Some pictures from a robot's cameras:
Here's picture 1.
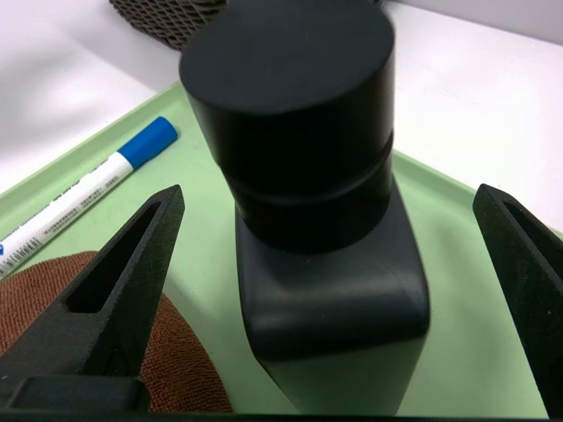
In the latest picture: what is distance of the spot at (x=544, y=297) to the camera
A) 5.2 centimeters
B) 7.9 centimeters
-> B) 7.9 centimeters
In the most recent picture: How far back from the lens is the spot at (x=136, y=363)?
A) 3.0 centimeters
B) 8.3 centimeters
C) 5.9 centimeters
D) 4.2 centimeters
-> B) 8.3 centimeters
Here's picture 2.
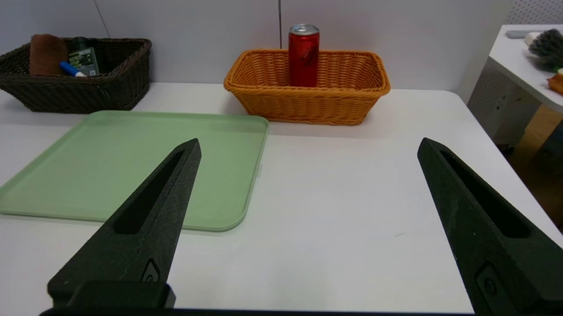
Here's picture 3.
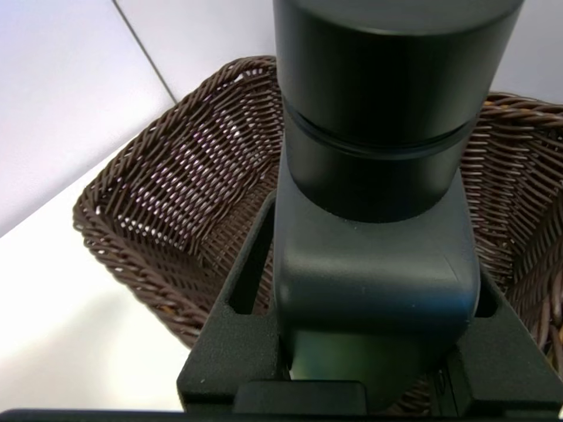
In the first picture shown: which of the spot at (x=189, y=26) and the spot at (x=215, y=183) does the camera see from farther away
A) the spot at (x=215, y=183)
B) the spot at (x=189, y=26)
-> B) the spot at (x=189, y=26)
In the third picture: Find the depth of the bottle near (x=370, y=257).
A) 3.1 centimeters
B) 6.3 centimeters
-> B) 6.3 centimeters
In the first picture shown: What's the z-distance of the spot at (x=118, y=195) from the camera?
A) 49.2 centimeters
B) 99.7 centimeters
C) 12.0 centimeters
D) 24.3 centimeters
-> D) 24.3 centimeters
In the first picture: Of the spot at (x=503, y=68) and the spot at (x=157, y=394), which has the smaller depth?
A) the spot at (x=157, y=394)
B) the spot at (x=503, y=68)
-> A) the spot at (x=157, y=394)
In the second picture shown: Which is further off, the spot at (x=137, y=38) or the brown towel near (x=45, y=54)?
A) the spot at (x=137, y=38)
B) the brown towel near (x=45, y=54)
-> A) the spot at (x=137, y=38)
